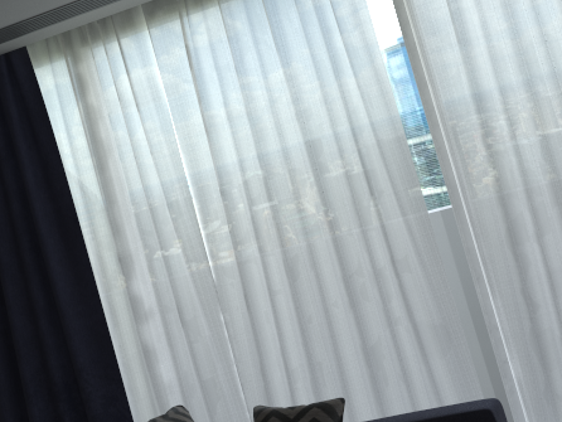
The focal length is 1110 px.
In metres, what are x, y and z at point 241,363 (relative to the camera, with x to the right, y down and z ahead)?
(-0.19, 0.72, 5.43)

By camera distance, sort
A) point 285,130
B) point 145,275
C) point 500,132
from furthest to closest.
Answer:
point 145,275 > point 285,130 > point 500,132

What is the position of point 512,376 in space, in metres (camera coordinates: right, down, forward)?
(1.02, 0.72, 5.06)

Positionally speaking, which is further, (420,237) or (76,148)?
(76,148)

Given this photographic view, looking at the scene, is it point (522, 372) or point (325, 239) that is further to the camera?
point (325, 239)

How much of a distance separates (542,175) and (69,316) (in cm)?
242

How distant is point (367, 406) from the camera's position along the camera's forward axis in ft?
17.3

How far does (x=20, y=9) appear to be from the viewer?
474cm

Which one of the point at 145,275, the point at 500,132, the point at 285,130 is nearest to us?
the point at 500,132

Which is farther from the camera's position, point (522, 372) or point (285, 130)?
point (285, 130)

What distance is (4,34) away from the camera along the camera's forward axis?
16.9ft

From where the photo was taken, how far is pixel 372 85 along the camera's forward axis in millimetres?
5083

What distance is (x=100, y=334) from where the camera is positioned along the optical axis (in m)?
5.62

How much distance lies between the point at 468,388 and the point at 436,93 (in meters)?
1.31

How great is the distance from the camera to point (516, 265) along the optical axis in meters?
4.84

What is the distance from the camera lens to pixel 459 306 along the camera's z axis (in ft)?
16.9

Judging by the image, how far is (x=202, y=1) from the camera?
530 centimetres

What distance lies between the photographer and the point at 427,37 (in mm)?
4897

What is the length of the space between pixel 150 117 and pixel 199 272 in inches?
31.3

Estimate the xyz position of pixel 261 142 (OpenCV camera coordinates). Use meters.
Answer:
(-0.09, -0.32, 5.24)

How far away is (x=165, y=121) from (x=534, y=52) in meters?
1.80

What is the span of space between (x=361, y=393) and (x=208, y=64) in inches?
66.9

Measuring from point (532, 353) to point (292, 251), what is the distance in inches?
45.7
